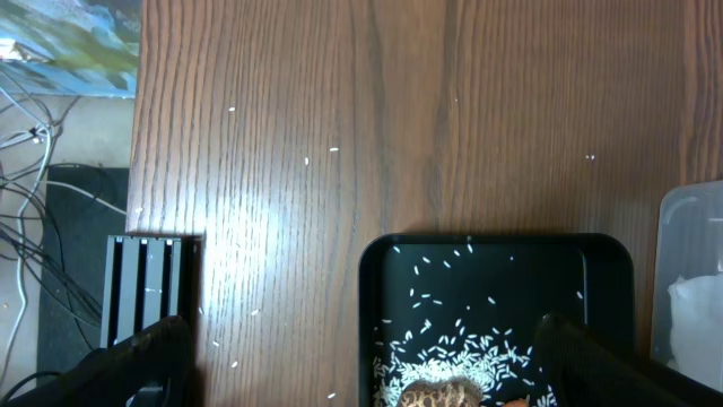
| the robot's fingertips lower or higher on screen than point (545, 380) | higher |
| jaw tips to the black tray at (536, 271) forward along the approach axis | 0.163 m |
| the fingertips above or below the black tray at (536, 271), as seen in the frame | below |
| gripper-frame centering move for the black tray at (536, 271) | right: 0.135 m, down: 0.101 m |
